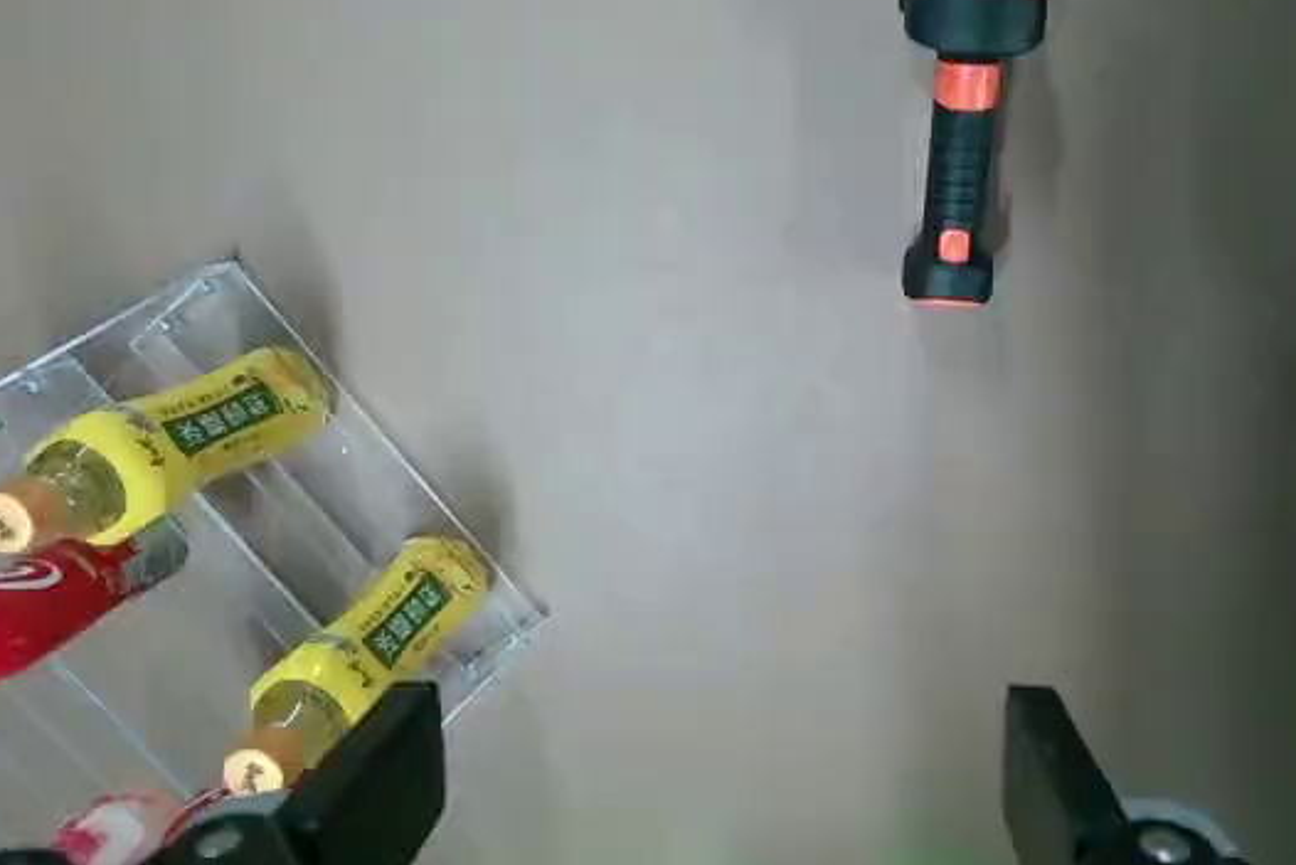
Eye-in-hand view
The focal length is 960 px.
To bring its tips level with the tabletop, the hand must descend 44.2 centimetres.
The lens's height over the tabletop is 57.9 centimetres.
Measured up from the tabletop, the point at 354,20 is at 0.0 centimetres.
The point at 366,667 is 13.8 centimetres above the tabletop.
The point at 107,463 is 17.2 centimetres above the tabletop.
